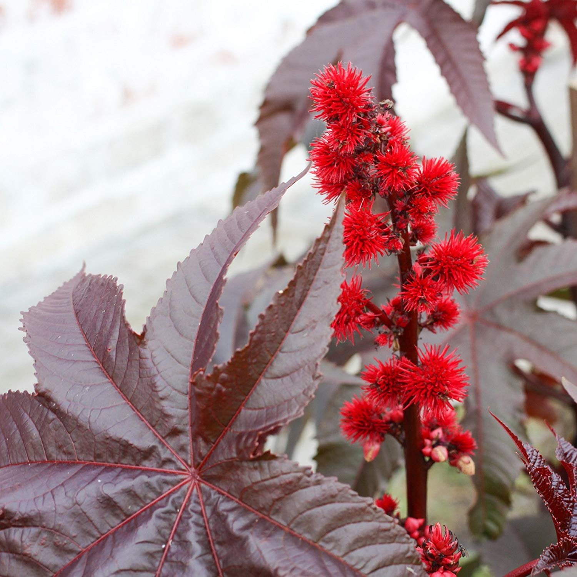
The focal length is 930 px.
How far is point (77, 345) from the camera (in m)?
0.360
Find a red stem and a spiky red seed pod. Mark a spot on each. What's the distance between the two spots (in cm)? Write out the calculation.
Red stem: at (411, 411), depth ≈ 34.9 cm
Spiky red seed pod: at (434, 379), depth ≈ 32.8 cm
Gap across the image ≈ 1.5 cm
Depth gap = 34.9 − 32.8 = 2.1 cm
Straight-line distance = √(gap across the image² + depth gap²) = √(1.5² + 2.1²) = 2.6 cm
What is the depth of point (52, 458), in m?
0.349
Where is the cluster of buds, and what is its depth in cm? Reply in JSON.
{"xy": [391, 230], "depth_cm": 33.2}
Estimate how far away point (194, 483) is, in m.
0.344
